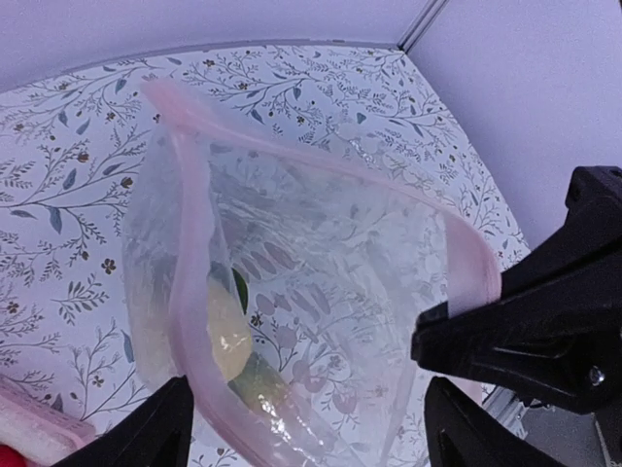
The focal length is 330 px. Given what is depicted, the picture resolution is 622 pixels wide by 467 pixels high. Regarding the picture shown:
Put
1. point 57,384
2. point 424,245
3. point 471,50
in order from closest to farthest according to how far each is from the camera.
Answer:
point 57,384 → point 424,245 → point 471,50

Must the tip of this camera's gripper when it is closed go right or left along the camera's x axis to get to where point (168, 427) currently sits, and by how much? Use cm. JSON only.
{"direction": "left", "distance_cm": 3.9}

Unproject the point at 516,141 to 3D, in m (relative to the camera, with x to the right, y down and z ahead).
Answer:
(0.454, -0.191, 0.607)

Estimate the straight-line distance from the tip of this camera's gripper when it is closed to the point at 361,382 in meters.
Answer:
0.31

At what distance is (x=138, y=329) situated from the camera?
0.993ft

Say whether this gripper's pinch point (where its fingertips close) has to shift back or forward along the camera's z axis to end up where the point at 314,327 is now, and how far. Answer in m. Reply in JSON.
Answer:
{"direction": "forward", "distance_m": 0.278}

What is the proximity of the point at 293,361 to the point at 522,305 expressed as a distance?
31.1 centimetres

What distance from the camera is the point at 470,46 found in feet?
2.04

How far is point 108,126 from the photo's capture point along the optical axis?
375 millimetres

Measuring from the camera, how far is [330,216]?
17.19 inches

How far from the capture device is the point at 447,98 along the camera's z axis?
0.73 m

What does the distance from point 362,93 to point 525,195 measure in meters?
0.42

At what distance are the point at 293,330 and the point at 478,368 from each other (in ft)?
0.97

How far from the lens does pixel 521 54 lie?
0.53 m

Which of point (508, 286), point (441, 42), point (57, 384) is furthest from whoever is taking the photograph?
point (441, 42)

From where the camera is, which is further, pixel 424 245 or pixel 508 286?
pixel 424 245

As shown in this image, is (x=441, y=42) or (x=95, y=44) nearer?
(x=95, y=44)

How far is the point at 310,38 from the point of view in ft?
2.03

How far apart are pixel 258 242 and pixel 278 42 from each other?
412 mm

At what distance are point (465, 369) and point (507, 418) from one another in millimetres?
512

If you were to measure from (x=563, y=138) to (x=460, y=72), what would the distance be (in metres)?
0.29

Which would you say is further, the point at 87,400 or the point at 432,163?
the point at 432,163

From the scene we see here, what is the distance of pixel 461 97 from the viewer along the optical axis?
0.69m

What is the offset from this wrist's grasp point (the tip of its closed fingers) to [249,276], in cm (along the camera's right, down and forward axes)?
(-6.6, 0.2, 27.4)

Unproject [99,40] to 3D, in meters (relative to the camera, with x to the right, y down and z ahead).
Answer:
(-0.323, -0.293, 0.387)

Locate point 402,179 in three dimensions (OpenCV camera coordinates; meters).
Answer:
(0.156, -0.081, 0.524)

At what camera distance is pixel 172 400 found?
7.9 centimetres
